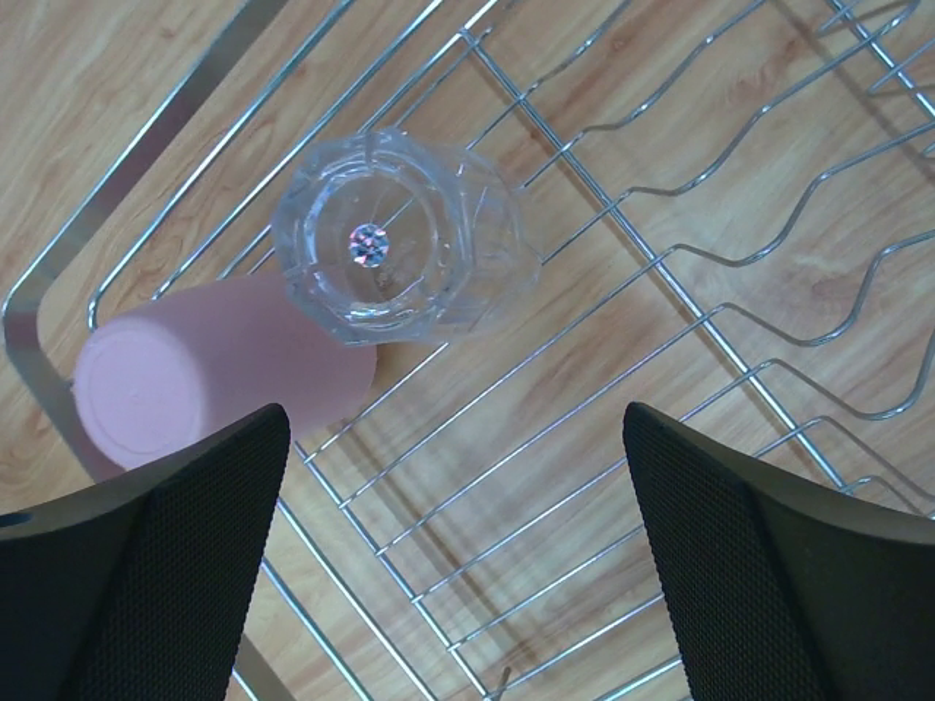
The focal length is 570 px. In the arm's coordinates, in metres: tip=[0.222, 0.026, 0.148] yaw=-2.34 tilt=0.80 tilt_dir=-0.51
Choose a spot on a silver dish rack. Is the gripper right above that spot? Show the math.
Silver dish rack: pixel (520, 675)
Going straight down, the gripper lands at: (530, 362)
Error right in the picture ≈ -0.002 m
Error up in the picture ≈ -0.170 m
Picture right, in the arm's axes = (cos(yaw), sin(yaw)) = (cos(-2.34), sin(-2.34)) = (-0.696, -0.718)
Picture up, in the arm's axes = (-sin(yaw), cos(yaw)) = (0.718, -0.696)
Move = error right × picture right + error up × picture up = -0.002 × (-0.696, -0.718) + (-0.170) × (0.718, -0.696) = (-0.121, 0.120) m
Target = tip + move = (0.222, 0.026) + (-0.121, 0.120) = (0.101, 0.146) m
Length of the move = √((-0.121)² + 0.120²) = 0.170 m
Lined up (within 0.02 m)? 0.170 ≥ 0.02, so no
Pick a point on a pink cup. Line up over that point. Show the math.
Pink cup: pixel (177, 368)
Going straight down, the gripper lands at: (530, 362)
Error right in the picture ≈ -0.089 m
Error up in the picture ≈ 0.011 m
Picture right, in the arm's axes = (cos(yaw), sin(yaw)) = (cos(-2.34), sin(-2.34)) = (-0.696, -0.718)
Picture up, in the arm's axes = (-sin(yaw), cos(yaw)) = (0.718, -0.696)
Move = error right × picture right + error up × picture up = -0.089 × (-0.696, -0.718) + 0.011 × (0.718, -0.696) = (0.070, 0.056) m
Target = tip + move = (0.222, 0.026) + (0.070, 0.056) = (0.292, 0.082) m
Length of the move = √(0.070² + 0.056²) = 0.090 m
Lined up already (within 0.02 m)? 0.090 ≥ 0.02, so no
